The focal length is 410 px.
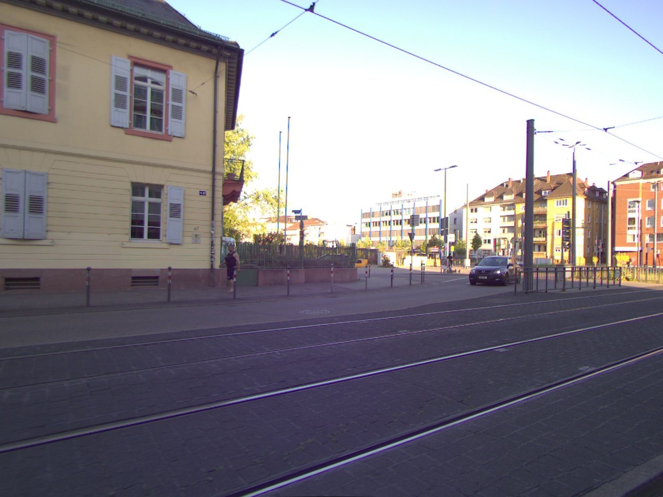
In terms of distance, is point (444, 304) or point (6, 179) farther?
point (6, 179)

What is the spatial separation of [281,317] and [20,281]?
9637 mm

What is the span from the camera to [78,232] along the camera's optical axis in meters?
13.4

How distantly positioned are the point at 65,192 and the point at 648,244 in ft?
318

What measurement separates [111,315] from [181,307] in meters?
1.93

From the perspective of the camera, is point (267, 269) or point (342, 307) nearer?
point (342, 307)

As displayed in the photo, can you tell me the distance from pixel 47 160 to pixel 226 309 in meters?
7.93

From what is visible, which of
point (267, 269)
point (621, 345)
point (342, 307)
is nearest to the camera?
point (621, 345)

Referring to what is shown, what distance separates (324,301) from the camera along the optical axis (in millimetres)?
12193

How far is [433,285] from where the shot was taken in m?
18.6

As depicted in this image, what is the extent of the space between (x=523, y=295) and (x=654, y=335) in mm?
6571

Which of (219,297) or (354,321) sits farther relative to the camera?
(219,297)

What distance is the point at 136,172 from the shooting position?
1434 centimetres

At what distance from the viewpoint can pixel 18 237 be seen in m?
12.5

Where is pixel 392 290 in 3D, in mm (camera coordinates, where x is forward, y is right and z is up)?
(16052, 2403, -1575)

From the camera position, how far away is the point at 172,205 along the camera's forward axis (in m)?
14.9

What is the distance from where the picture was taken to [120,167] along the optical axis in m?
14.0

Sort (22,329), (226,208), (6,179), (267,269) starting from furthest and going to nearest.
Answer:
(226,208)
(267,269)
(6,179)
(22,329)

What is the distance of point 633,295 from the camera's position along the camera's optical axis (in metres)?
14.8

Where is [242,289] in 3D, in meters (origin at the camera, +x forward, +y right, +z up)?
(14.38, -3.16, -1.40)

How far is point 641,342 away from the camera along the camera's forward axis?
6.80 metres

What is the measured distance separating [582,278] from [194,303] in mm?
16120

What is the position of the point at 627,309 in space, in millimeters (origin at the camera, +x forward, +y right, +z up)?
(10621, 7701, -1531)
